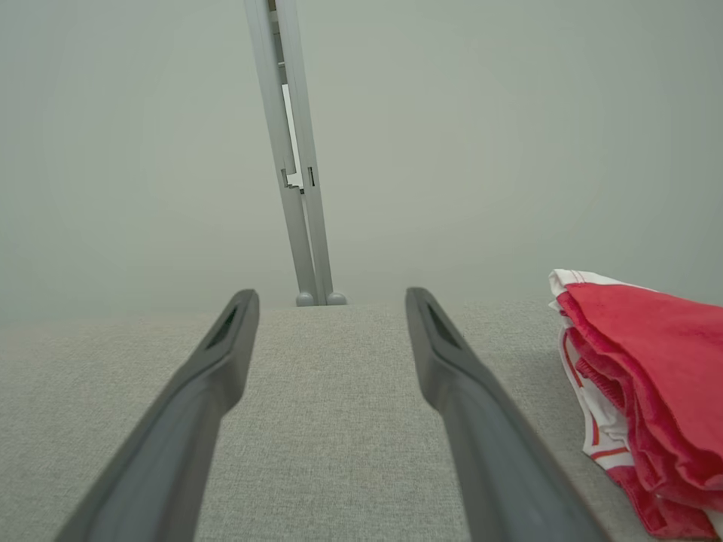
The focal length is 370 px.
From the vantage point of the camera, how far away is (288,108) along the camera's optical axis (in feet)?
2.130

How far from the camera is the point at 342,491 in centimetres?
23.4

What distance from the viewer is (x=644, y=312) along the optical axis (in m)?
0.257

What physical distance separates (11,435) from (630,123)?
2.967 feet

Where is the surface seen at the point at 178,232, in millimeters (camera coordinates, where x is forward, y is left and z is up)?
(754, 389, 84)

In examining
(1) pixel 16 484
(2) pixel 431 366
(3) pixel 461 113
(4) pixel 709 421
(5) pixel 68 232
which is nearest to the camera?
(2) pixel 431 366

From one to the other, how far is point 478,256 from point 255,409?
55.7 centimetres

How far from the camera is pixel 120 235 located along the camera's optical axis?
76.2 cm

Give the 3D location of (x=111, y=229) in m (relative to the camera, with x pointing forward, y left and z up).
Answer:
(0.757, 0.551, 0.093)

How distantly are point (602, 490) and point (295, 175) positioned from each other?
0.621 meters

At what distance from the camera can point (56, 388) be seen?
0.344 m

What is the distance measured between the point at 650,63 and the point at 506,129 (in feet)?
0.732

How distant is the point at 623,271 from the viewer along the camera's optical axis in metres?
0.737

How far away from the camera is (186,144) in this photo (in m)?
0.679

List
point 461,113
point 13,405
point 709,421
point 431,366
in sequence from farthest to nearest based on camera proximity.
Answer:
point 461,113
point 13,405
point 709,421
point 431,366

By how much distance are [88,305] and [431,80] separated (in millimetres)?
911

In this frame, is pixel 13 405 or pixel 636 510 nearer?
pixel 636 510

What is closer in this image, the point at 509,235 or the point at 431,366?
the point at 431,366

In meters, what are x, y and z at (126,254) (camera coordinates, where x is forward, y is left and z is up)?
(0.781, 0.530, 0.039)

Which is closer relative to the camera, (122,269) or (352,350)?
(352,350)

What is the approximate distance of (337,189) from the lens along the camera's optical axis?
27.50 inches

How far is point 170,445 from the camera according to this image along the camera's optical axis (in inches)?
2.38

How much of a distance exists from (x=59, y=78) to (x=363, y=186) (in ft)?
2.022
